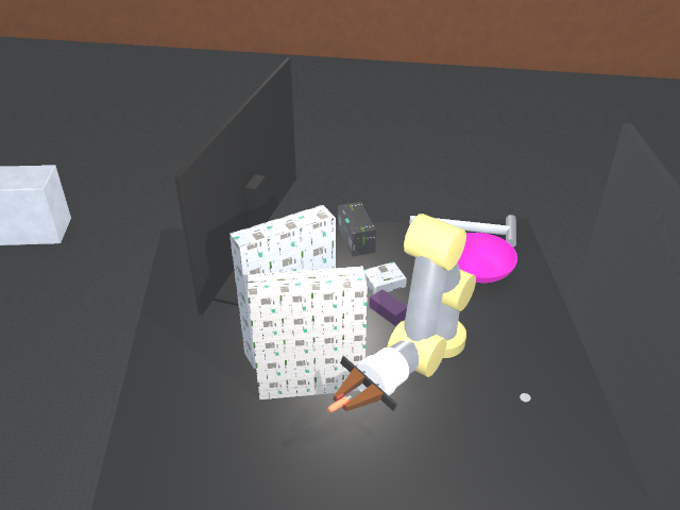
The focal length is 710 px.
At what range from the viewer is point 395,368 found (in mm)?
1259

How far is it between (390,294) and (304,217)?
36.0 centimetres

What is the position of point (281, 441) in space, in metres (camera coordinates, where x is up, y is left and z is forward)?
(-0.357, 0.113, 1.361)

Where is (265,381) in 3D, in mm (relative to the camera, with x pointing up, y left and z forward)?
(-251, 148, 1408)

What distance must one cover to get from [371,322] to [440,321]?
0.190m

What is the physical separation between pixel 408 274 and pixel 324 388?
427 mm

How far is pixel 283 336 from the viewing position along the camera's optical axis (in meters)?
1.335

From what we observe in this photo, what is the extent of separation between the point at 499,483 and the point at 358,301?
42.1 centimetres

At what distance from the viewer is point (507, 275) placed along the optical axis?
1.690 meters

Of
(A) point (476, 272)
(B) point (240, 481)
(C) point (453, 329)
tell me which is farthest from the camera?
(A) point (476, 272)

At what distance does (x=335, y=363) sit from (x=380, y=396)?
0.181 meters

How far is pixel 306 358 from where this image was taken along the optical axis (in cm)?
137.9

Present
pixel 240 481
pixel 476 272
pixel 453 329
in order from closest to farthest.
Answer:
1. pixel 240 481
2. pixel 453 329
3. pixel 476 272

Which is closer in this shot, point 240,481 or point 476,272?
point 240,481

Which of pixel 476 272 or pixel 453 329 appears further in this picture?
pixel 476 272

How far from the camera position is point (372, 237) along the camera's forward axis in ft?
5.831

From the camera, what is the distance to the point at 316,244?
1.390m

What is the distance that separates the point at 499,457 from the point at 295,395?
0.419 metres

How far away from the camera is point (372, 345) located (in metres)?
1.556

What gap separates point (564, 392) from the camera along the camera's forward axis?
4.751ft

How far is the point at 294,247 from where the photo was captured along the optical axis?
1.366 metres

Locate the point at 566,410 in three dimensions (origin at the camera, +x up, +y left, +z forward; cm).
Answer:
(-31.3, -45.6, 141.2)
